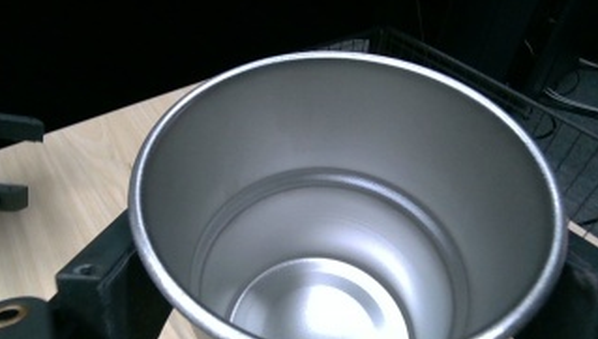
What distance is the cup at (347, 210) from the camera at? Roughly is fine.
114 mm
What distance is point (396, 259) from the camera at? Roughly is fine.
111 mm
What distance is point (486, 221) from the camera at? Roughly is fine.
83 mm
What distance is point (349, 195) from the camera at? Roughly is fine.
112 mm
